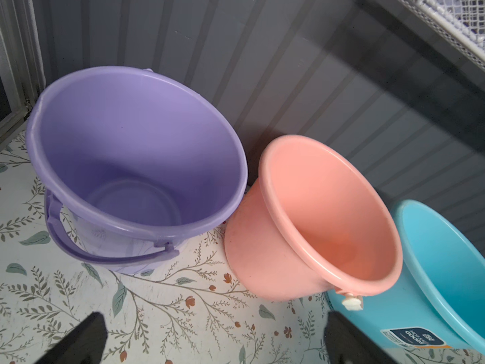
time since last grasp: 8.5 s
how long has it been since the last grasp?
8.5 seconds
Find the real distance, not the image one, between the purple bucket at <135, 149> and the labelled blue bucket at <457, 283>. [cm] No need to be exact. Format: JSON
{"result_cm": 57}
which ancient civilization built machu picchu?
the inca
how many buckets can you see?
three
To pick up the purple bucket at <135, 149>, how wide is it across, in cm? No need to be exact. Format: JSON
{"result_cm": 20}
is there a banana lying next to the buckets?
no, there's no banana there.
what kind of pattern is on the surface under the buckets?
leaves and branches on white
